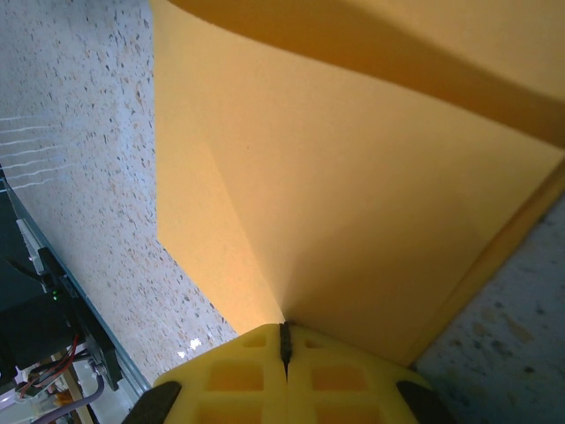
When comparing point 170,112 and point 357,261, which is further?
point 170,112

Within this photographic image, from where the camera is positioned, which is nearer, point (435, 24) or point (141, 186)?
point (435, 24)

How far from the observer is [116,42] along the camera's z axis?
0.11 m

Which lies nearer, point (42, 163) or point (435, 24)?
point (435, 24)

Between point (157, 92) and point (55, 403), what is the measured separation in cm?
163.5

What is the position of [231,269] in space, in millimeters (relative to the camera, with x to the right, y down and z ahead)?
(-16, 16, 105)

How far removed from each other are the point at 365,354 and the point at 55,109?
0.21 meters

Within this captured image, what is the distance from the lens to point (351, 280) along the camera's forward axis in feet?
0.23

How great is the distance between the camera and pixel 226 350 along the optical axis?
75 mm

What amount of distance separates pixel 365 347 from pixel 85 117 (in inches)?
6.16

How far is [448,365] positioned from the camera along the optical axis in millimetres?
61

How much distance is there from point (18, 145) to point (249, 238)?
13.36 inches

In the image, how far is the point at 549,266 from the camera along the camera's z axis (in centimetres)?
4.5

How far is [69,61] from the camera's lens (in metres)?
0.15

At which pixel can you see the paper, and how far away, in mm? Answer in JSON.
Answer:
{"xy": [353, 194], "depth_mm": 62}

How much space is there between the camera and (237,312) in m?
0.11

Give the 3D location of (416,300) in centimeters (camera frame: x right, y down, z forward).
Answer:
(2.3, 1.5, 6.0)

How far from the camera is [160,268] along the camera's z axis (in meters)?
0.15
